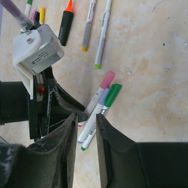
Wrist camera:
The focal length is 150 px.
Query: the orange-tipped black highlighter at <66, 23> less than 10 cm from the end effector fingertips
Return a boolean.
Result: false
